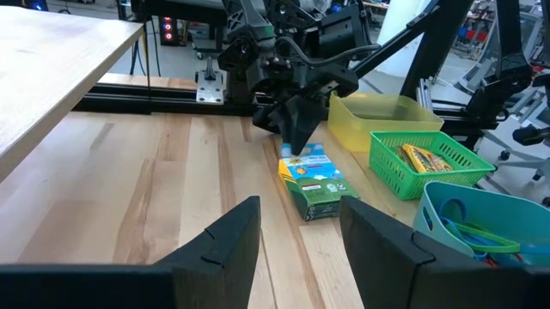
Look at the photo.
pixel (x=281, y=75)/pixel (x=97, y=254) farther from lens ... pixel (x=281, y=75)
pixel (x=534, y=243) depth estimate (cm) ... 32.1
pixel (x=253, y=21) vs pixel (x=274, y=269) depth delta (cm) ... 10.6
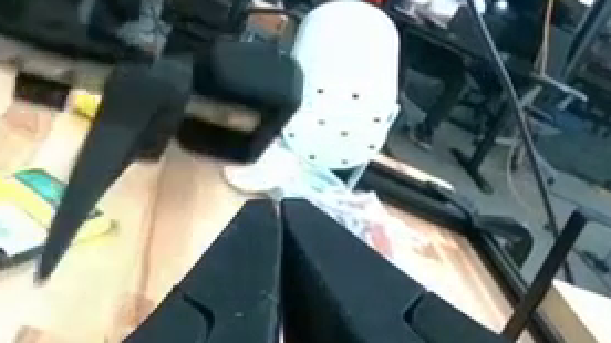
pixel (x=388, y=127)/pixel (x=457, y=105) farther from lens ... pixel (x=457, y=105)
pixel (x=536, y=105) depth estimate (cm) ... 442.5
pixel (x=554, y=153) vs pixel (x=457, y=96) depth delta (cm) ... 69.4
